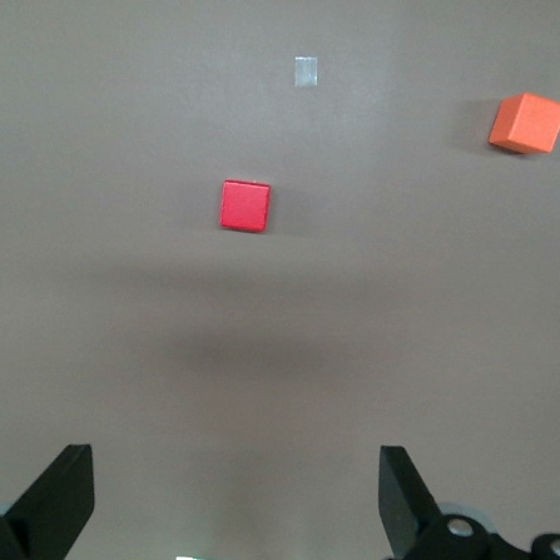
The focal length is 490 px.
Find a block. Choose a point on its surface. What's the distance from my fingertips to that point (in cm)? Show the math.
Where the fingertips would meet: pixel (237, 457), depth: about 16.4 cm
Block: pixel (530, 118), depth: about 49.7 cm
Forward = object depth - fingertip depth = 49.7 - 16.4 = 33.3 cm
Right of the fingertips: about 28.1 cm
Down from the fingertips: about -22.2 cm
Distance = sqrt(forward^2 + right^2 + down^2) = sqrt(33.3^2 + 28.1^2 + (-22.2)^2) = 48.9 cm
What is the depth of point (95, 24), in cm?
51.7
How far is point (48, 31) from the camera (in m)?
0.519
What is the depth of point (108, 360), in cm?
60.1
